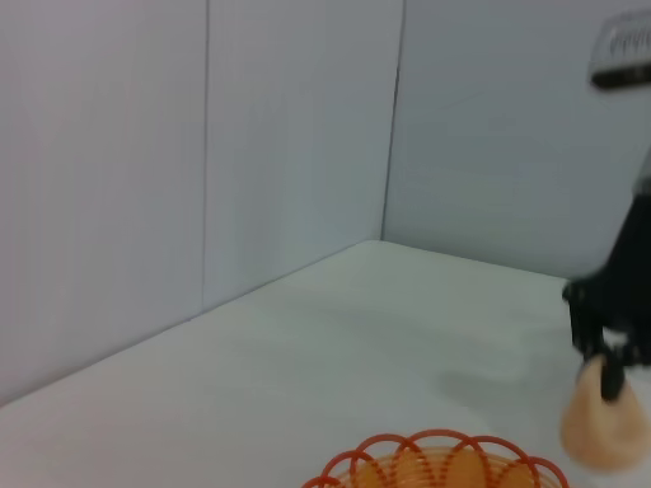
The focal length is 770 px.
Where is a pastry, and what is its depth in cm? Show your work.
Location: (609, 425)
Edge pixels: (573, 459), (633, 390)
Size in pixels = √((633 - 573)² + (459 - 390)²) = 91 px
Actual size ≈ 5.9 cm
Depth = focal length × actual size / size in pixels = 770 × 5.9 / 91 = 49.9 cm
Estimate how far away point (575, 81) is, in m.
0.886
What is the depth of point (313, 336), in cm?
69.2
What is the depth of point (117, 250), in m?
0.582
